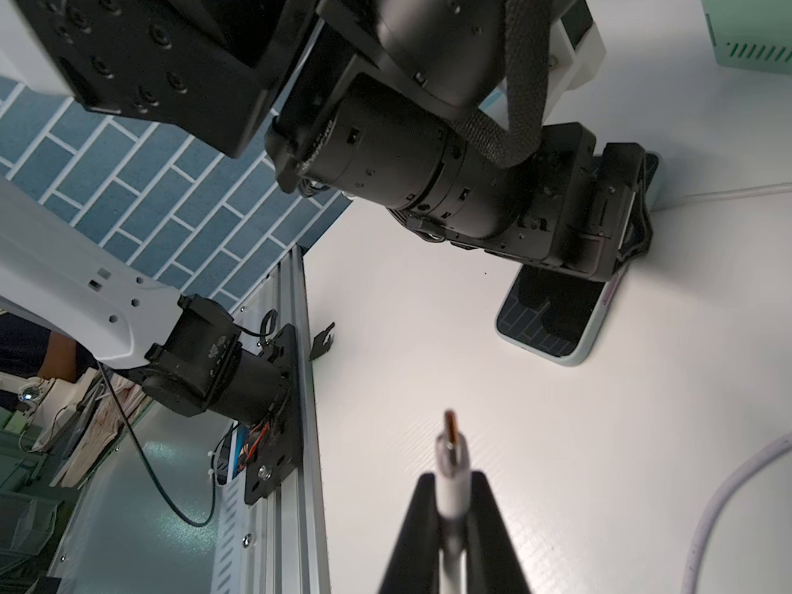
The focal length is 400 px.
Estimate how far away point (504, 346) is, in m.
0.29
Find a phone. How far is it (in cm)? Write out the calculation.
Location: (553, 311)
Endpoints: (515, 278), (604, 318)
Span in the image = sqrt((604 - 515)**2 + (318 - 278)**2) = 98 px
Actual span ~ 6.9 cm
Distance = focal length * actual span / span in the image = 400 * 6.9 / 98 = 28.2 cm
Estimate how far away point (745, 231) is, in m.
0.22
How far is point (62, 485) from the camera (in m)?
0.71
